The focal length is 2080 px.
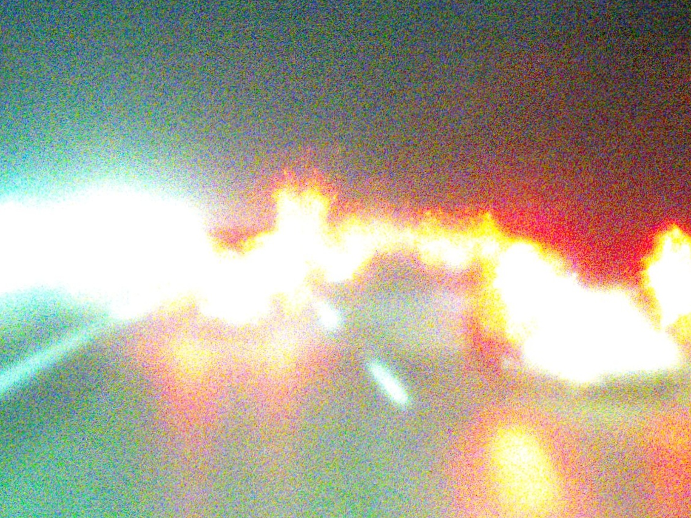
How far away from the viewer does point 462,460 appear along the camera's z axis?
13.9 meters

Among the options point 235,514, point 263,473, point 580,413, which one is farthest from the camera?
point 580,413

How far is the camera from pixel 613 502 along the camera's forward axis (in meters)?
11.9

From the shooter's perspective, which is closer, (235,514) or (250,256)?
(235,514)

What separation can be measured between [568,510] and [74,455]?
4.04m

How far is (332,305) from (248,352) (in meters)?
1.36

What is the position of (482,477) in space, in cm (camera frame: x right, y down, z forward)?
(86, 137, 1316)

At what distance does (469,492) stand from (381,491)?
1.93 feet

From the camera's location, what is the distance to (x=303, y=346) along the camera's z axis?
95.8ft

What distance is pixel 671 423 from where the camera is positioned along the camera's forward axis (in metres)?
17.2

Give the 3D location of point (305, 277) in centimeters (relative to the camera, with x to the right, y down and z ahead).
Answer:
(-56, 26, 2915)

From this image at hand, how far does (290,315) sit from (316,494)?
680 inches

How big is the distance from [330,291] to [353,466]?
15.9m

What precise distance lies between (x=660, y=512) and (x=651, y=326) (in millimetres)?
6561

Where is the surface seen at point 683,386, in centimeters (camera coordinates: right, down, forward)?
(295, 110, 1823)

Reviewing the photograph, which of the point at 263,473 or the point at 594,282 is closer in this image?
the point at 263,473

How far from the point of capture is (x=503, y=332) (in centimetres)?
1824

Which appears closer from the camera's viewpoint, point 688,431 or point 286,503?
point 286,503

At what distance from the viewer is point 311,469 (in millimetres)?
13650

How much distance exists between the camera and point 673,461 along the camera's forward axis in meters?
14.2

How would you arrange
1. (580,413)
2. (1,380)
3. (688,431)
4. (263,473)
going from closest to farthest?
(263,473), (688,431), (580,413), (1,380)

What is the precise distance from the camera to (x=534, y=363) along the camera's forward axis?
59.5 ft

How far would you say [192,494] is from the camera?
12.3 meters
